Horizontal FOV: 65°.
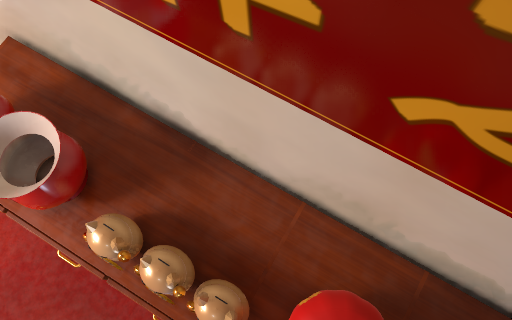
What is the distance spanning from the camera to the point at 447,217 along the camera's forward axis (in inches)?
24.47

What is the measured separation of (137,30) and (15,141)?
54.4 centimetres

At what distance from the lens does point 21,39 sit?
3.906 ft

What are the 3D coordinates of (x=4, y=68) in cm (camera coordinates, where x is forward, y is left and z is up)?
(115.6, 72.5, 26.4)

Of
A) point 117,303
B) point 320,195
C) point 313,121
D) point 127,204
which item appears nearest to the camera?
point 313,121

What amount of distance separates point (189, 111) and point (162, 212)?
0.286 m

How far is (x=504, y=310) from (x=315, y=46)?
908 mm

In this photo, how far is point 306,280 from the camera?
954mm

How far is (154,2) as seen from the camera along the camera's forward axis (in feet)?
1.390

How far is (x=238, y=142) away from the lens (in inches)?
35.20

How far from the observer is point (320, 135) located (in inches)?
23.93

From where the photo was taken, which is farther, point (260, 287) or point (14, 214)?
point (14, 214)

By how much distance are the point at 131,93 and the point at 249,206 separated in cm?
42.1

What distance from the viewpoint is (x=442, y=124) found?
13.23 inches

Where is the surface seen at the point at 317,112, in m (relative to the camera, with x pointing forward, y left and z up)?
(0.445, -0.068, 0.053)

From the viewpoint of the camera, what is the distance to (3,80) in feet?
3.755

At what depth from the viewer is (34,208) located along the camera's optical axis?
3.109 feet

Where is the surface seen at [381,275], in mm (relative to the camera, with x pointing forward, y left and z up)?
(952, -298, -274)

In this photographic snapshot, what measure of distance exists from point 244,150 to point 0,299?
2.156 metres

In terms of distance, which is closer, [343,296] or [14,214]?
[343,296]

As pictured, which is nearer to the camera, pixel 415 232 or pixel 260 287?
pixel 415 232

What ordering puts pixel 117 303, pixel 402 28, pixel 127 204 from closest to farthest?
1. pixel 402 28
2. pixel 127 204
3. pixel 117 303

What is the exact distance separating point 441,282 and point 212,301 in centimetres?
53.8
